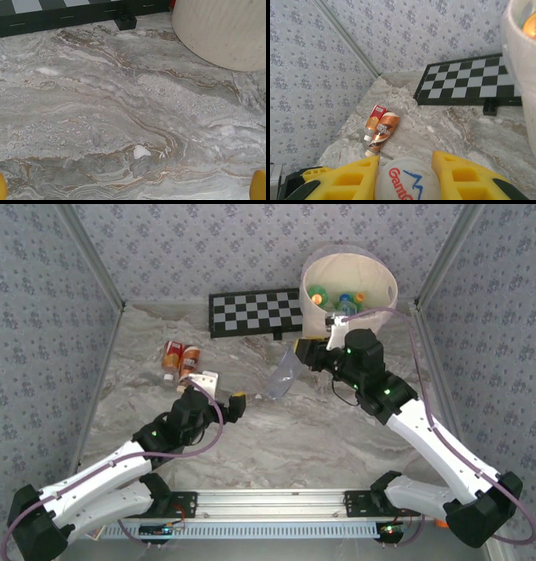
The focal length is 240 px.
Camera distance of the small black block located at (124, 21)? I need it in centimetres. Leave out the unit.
43.0
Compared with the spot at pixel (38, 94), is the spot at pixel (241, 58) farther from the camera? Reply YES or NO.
YES.
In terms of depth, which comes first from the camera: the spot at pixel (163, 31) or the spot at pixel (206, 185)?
spot at pixel (206, 185)
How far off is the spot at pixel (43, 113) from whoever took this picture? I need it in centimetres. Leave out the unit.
31.2
